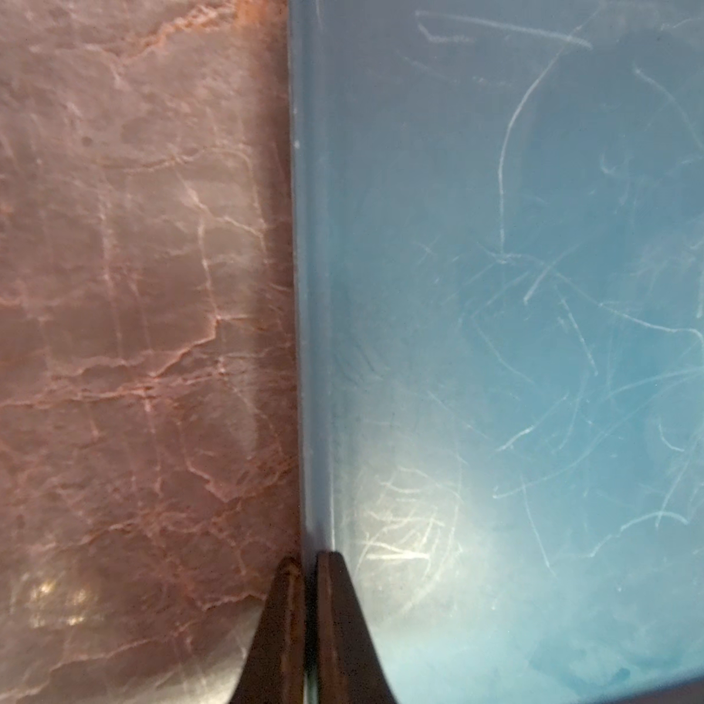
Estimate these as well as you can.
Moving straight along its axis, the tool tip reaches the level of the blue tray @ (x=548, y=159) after 1.9 in.
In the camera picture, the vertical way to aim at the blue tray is up.
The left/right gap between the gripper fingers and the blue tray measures 2.4 in right.
